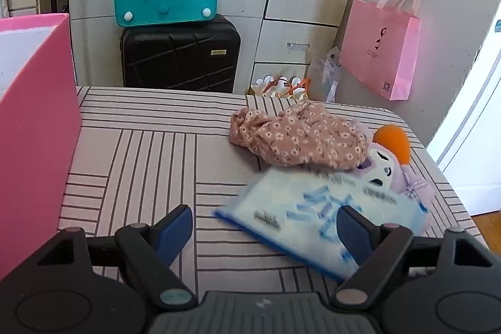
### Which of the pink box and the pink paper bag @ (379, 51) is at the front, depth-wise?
the pink box

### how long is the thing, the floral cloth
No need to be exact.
about 116 millimeters

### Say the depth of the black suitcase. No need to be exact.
about 815 millimeters

